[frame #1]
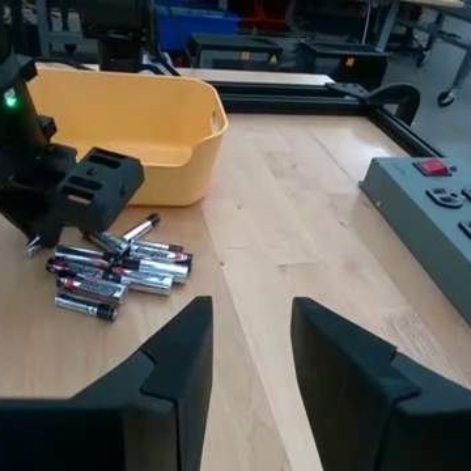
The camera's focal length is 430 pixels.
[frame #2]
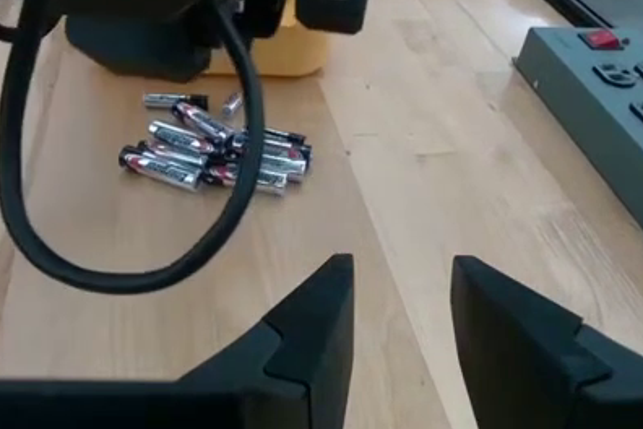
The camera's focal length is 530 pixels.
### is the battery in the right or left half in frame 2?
left

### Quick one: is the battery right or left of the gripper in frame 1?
left

